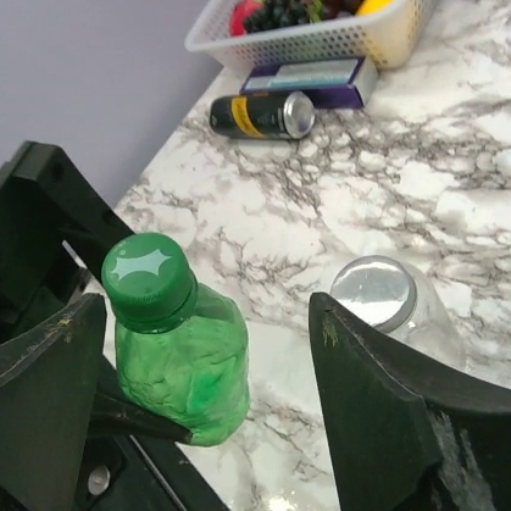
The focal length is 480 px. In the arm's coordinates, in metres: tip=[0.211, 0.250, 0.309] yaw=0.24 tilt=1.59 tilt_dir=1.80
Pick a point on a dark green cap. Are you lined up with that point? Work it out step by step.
Dark green cap: pixel (150, 283)
Where the gripper would land, going straight down: (441, 498)
Offset right in the image ≈ -0.015 m
Offset up in the image ≈ 0.010 m
Image right, in the arm's axes = (cos(yaw), sin(yaw)) = (cos(0.24), sin(0.24)) = (0.971, 0.238)
Image up, in the arm's axes = (-sin(yaw), cos(yaw)) = (-0.238, 0.971)
Move = offset right × image right + offset up × image up = -0.015 × (0.971, 0.238) + 0.010 × (-0.238, 0.971) = (-0.017, 0.006) m
Goal = tip + move = (0.211, 0.250) + (-0.017, 0.006) = (0.194, 0.256) m
Distance to move = √((-0.017)² + 0.006²) = 0.018 m
Lined up (within 0.02 m)? 0.018 < 0.02, so yes
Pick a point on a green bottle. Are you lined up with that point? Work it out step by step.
Green bottle: pixel (182, 338)
Where the gripper would land, going straight down: (441, 498)
Offset right in the image ≈ -0.029 m
Offset up in the image ≈ 0.011 m
Image right, in the arm's axes = (cos(yaw), sin(yaw)) = (cos(0.24), sin(0.24)) = (0.971, 0.238)
Image up, in the arm's axes = (-sin(yaw), cos(yaw)) = (-0.238, 0.971)
Move = offset right × image right + offset up × image up = -0.029 × (0.971, 0.238) + 0.011 × (-0.238, 0.971) = (-0.031, 0.004) m
Goal = tip + move = (0.211, 0.250) + (-0.031, 0.004) = (0.180, 0.254) m
Distance to move = √((-0.031)² + 0.004²) = 0.031 m
Lined up (within 0.02 m)? 0.031 ≥ 0.02, so no
